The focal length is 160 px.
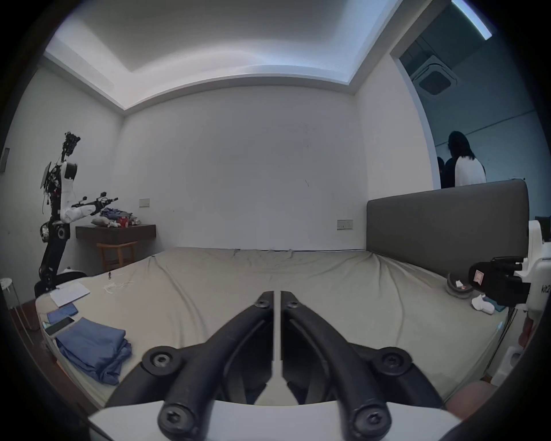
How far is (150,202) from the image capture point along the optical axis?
1464mm

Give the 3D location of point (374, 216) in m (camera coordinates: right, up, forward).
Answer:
(0.921, 0.042, 1.358)

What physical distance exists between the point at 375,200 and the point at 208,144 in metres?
1.729

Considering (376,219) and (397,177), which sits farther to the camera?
(376,219)

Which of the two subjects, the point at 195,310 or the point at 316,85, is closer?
the point at 195,310

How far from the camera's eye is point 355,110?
1471mm

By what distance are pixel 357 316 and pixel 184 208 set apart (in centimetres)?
164.2

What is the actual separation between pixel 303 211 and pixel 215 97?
1.646 m

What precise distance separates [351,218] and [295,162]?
778 mm

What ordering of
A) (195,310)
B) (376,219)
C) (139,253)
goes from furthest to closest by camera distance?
(139,253)
(376,219)
(195,310)

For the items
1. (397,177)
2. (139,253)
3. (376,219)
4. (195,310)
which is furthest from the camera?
(139,253)

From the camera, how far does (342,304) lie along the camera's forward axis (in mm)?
543

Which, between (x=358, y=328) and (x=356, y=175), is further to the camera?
(x=356, y=175)

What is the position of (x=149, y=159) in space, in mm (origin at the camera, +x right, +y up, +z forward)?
(-1463, 724, 1444)

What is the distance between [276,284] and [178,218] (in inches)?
50.42

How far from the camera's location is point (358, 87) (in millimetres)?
1333

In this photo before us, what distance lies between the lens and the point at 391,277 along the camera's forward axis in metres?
0.716

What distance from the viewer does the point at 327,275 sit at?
857 millimetres

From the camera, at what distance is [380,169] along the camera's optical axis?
1.295 metres

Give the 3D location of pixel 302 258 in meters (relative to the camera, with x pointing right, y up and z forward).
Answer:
(0.206, -0.287, 1.222)

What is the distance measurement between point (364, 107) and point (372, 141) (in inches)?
17.48

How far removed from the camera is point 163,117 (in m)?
1.436

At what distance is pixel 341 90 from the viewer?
4.756 feet
